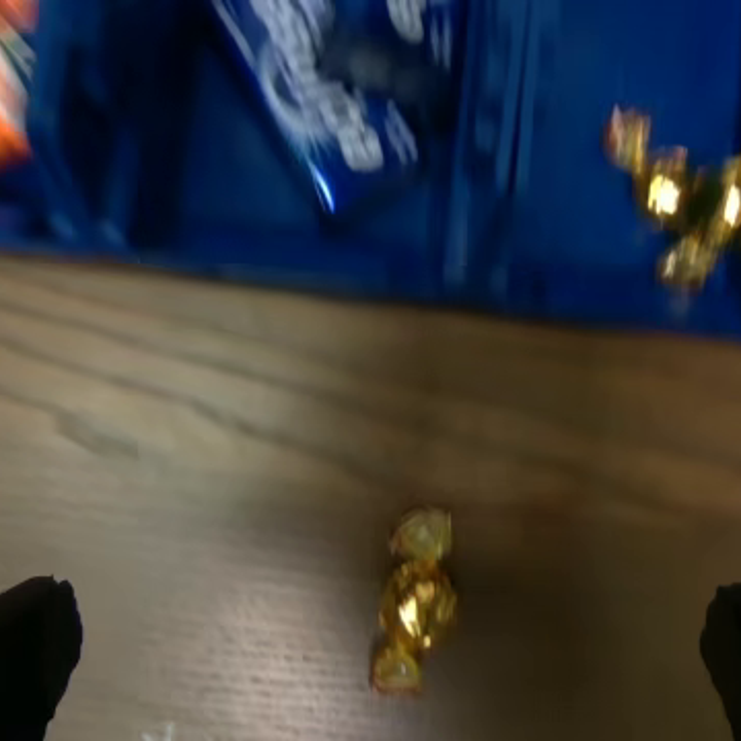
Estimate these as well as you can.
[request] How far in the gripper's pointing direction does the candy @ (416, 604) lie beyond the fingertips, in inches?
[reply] 2.8 inches
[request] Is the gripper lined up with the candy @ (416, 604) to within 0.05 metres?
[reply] Nope
